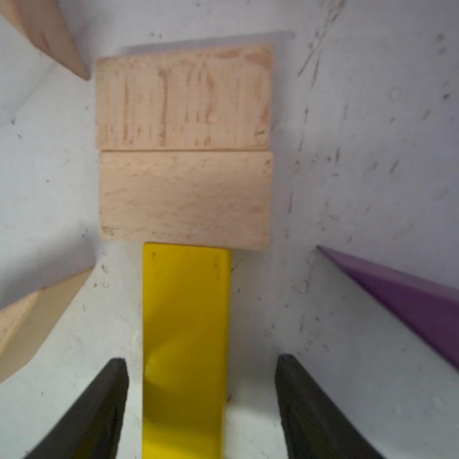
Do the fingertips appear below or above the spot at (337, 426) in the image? The fingertips appear above the spot at (337, 426) in the image.
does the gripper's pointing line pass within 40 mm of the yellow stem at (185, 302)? yep
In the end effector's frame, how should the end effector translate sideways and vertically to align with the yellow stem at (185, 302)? In the gripper frame, pointing the fingers straight at the yellow stem at (185, 302) calls for a shift of 6 mm to the left and 23 mm up.
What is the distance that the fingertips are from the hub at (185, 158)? Distance from the fingertips to the hub: 73 mm.
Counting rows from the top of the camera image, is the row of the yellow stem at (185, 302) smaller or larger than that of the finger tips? The row number is smaller for the yellow stem at (185, 302).
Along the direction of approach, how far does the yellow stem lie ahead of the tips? For the fingertips to be even with the yellow stem, the arm must advance 10 mm.
